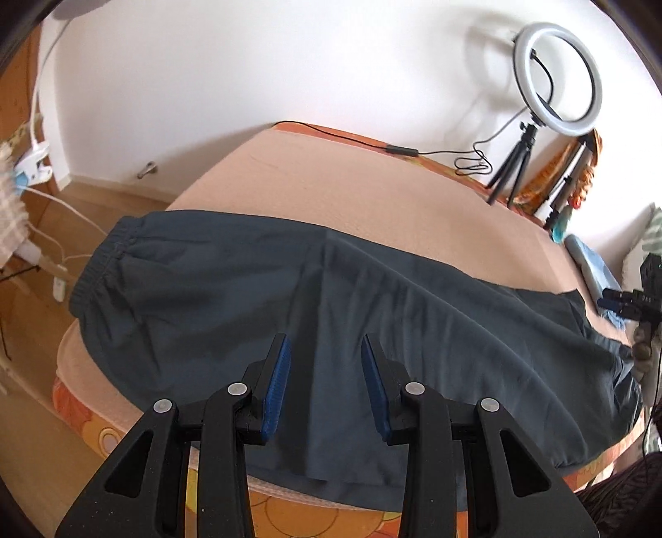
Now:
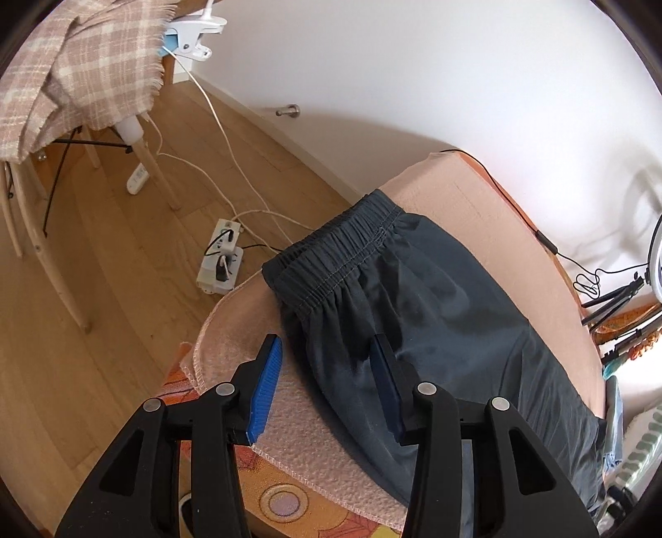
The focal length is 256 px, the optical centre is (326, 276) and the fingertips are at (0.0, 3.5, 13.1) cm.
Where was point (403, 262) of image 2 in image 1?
[134, 255]
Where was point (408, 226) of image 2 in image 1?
[140, 227]
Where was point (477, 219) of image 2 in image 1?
[274, 175]
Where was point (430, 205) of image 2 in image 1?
[207, 192]
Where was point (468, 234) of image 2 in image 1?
[253, 194]
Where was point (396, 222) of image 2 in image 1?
[131, 231]
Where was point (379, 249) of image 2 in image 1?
[117, 257]
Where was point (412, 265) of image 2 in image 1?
[144, 252]
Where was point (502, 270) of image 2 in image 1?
[299, 205]
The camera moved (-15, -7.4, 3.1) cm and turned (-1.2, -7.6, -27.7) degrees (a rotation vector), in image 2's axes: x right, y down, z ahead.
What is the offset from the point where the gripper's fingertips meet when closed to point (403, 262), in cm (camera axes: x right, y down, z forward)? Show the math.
Same point in image 1: (134, 255)
Lens distortion: too large to triangulate
Depth ≈ 14.1 cm
Right of the camera ≈ 4.4 cm
Down from the camera ≈ -0.7 cm
From the fingertips = (right, down, depth) - fingertips = (4.4, -0.7, 14.1) - (0.0, 3.5, 13.1) = (4.4, -4.2, 1.0) cm
Between the fingers? no
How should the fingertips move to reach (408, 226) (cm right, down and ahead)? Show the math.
Same point in image 1: (140, 227)
Lens distortion: too large to triangulate
Depth ≈ 15.4 cm
Right of the camera ≈ 5.2 cm
Down from the camera ≈ -3.1 cm
From the fingertips = (right, down, depth) - fingertips = (5.2, -3.1, 15.4) - (0.0, 3.5, 13.1) = (5.2, -6.6, 2.3) cm
Between the fingers? no
